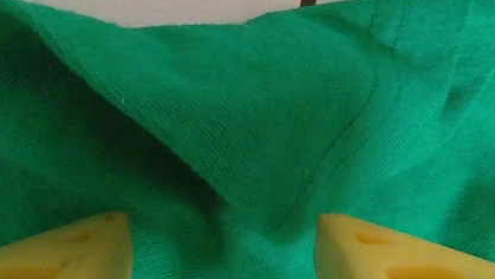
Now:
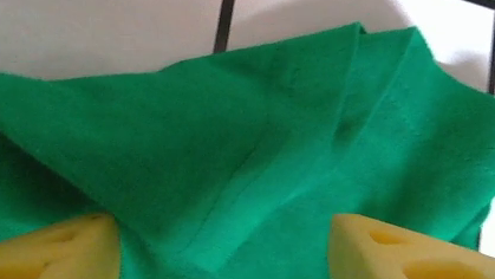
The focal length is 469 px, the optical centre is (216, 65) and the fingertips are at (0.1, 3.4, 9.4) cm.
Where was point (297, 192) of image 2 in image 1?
[397, 169]
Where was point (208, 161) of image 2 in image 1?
[310, 124]
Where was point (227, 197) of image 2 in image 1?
[325, 170]
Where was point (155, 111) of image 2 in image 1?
[251, 63]
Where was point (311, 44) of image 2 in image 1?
out of view
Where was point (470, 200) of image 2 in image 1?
out of view
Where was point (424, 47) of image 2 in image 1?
out of view
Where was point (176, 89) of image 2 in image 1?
[270, 40]
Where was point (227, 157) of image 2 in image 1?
[330, 122]
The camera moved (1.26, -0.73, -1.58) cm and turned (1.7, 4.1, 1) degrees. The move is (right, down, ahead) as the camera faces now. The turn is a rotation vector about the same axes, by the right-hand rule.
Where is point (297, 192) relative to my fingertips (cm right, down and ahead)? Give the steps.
Match in image 1: (397, 169)
Lens distortion: small
Corrected for the turn = (397, 169) rotated by (-1.7, -4.1, -1) degrees = (362, 178)
Parallax in x = 362 - 297 = 65 px
Pixels from centre = 362 - 216 = 146 px
Depth = (focal length * move right - pixels from centre * move ahead) / parallax = (469 * 1.26 - 146 * (-1.58)) / 65 = (590.94 - (-230.68)) / 65 = 821.62 / 65 = 12.6 cm
Right of the camera = (x - centre x) * depth / focal length = (297 - 216) * 12.6 / 469 = 2.2 cm
Down from the camera = (y - centre y) * depth / focal length = (192 - 65) * 12.6 / 469 = 3.4 cm
Offset = (right, down, depth) - fingertips = (2.2, 3.4, 12.6) - (0.1, 3.4, 9.4) = (2.1, 0.0, 3.2) cm
Is that point where the fingertips would close? no
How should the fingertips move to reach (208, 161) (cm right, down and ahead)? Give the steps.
Match in image 1: (310, 124)
Lens distortion: small
Corrected for the turn = (310, 124) rotated by (-1.7, -4.1, -1) degrees = (277, 136)
Parallax in x = 277 - 208 = 69 px
Pixels from centre = 277 - 216 = 61 px
Depth = (focal length * move right - pixels from centre * move ahead) / parallax = (469 * 1.26 - 61 * (-1.58)) / 69 = (590.94 - (-96.38)) / 69 = 687.32 / 69 = 10.0 cm
Right of the camera = (x - centre x) * depth / focal length = (208 - 216) * 10.0 / 469 = -0.2 cm
Down from the camera = (y - centre y) * depth / focal length = (161 - 65) * 10.0 / 469 = 2.0 cm
Offset = (right, down, depth) - fingertips = (-0.2, 2.0, 10.0) - (0.1, 3.4, 9.4) = (-0.3, -1.4, 0.6) cm
Is that point where the fingertips would close? maybe
